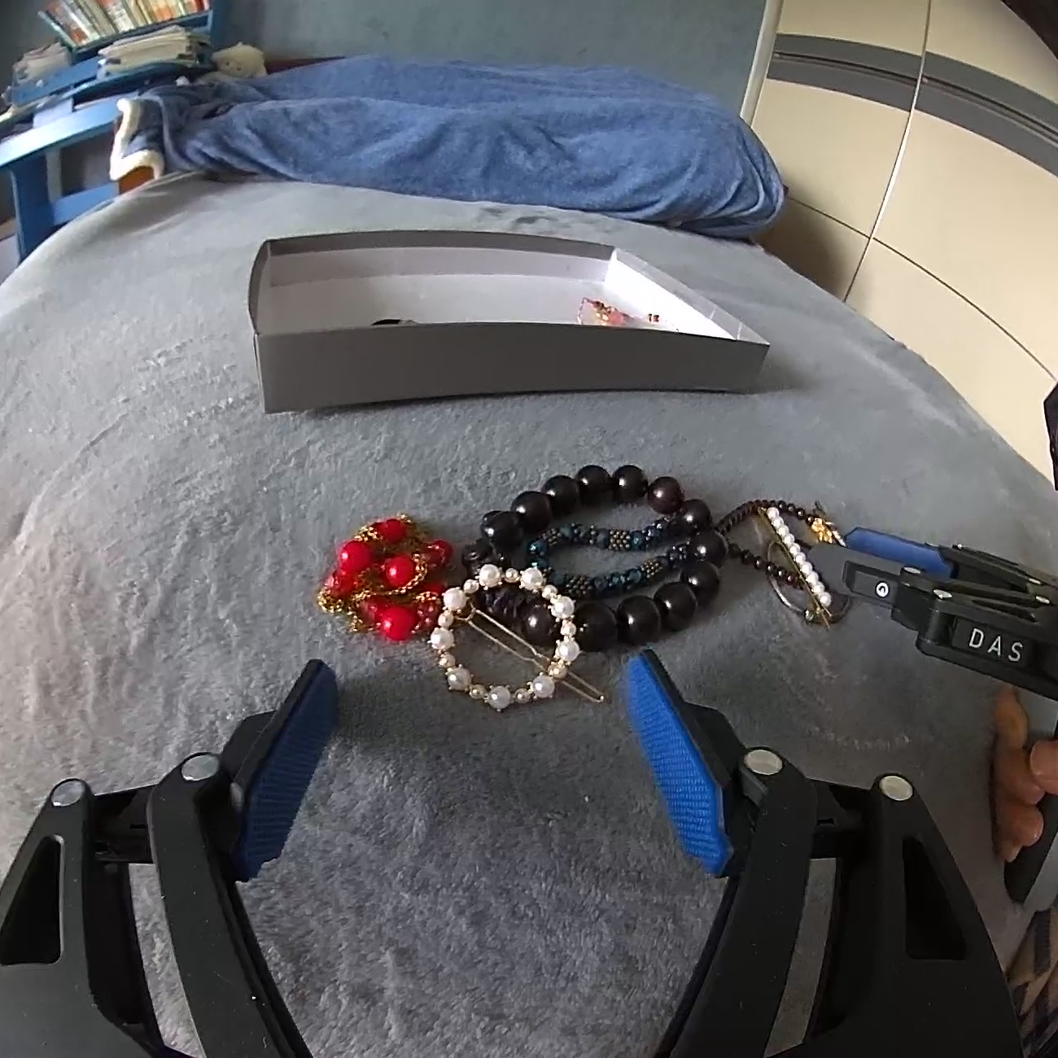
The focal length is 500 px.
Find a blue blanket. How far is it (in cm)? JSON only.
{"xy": [607, 141], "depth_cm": 76.1}
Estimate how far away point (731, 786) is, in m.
0.069
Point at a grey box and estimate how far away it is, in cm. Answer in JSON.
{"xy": [490, 303], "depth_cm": 31.6}
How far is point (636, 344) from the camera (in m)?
0.228
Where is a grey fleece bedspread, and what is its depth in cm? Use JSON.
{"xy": [83, 545], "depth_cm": 13.7}
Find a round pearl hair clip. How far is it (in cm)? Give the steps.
Pixel: (490, 574)
Edges: (476, 699), (536, 569)
Size in pixels = √((536 − 476)² + (699 − 569)²) = 143 px
True size ≈ 3.9 cm
Distance = focal length × true size ÷ size in pixels = 500 × 3.9 ÷ 143 = 13.6 cm
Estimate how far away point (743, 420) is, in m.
0.262
